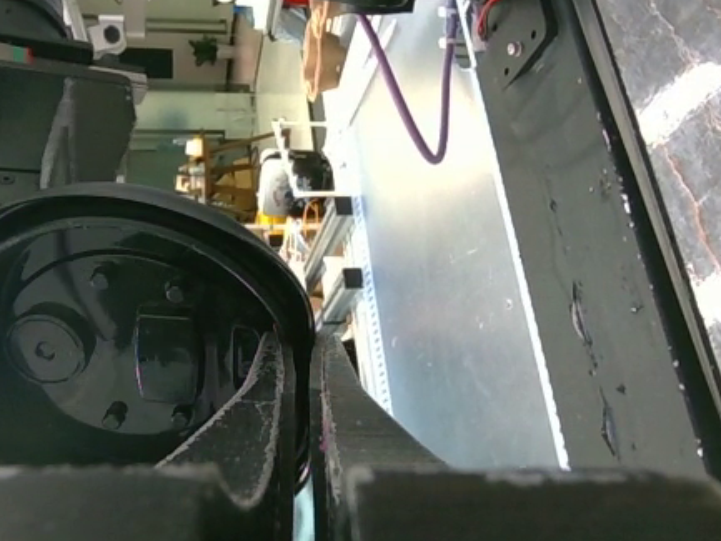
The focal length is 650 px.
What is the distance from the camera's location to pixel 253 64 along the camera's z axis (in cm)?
543.9

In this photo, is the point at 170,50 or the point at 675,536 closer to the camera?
the point at 675,536

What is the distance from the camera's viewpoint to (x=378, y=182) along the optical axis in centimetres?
79.5

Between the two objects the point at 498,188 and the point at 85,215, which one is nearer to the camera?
the point at 85,215

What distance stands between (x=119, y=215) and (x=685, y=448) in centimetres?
31.6

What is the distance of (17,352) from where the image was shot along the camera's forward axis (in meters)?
0.15

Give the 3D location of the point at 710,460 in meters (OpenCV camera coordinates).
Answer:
(0.171, 0.093, 0.330)

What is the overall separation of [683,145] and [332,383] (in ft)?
0.96

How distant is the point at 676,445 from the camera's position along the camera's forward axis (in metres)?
0.35

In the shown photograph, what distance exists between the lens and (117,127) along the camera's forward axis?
7.67 inches

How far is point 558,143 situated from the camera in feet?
1.42

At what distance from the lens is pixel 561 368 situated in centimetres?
44.1

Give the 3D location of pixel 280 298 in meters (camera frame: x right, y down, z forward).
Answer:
(-0.018, 0.006, 0.142)

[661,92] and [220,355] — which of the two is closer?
[220,355]

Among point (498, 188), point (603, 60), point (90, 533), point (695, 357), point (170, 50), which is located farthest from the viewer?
point (170, 50)

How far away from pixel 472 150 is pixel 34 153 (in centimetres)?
40.5

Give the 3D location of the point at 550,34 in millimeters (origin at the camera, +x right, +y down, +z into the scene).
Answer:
(124, -155, 430)

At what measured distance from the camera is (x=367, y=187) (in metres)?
0.84

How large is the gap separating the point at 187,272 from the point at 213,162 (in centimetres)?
564.4

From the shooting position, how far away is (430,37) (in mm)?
628

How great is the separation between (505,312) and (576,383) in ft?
0.33

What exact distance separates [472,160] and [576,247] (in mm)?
162

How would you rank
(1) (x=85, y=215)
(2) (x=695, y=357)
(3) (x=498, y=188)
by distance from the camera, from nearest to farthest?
1. (1) (x=85, y=215)
2. (2) (x=695, y=357)
3. (3) (x=498, y=188)
